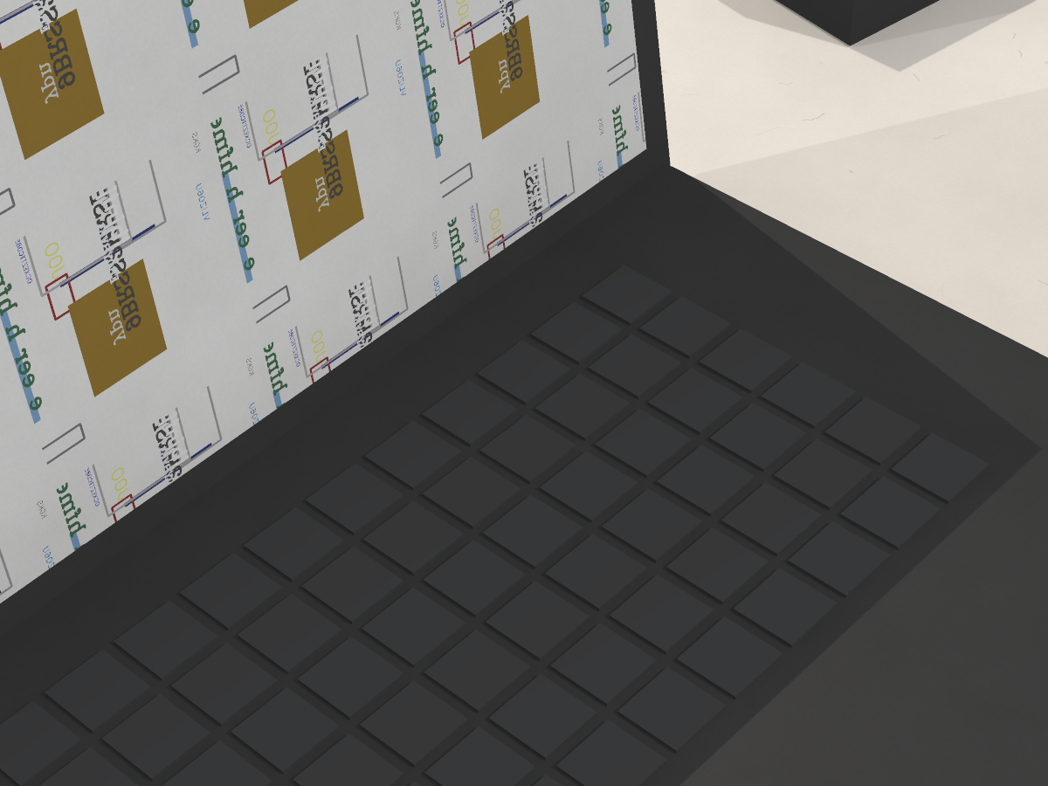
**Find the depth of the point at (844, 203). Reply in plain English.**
In this image, the depth of the point at (844, 203) is roughly 64cm.

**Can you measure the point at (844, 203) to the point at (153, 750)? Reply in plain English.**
The 3D distance between the point at (844, 203) and the point at (153, 750) comes to 25cm.

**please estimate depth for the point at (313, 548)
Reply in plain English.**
The point at (313, 548) sits 53cm from the camera.

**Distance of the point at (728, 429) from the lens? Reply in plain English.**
The scene depth at the point at (728, 429) is 55cm.

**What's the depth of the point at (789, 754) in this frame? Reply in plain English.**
The point at (789, 754) is at a depth of 48cm.

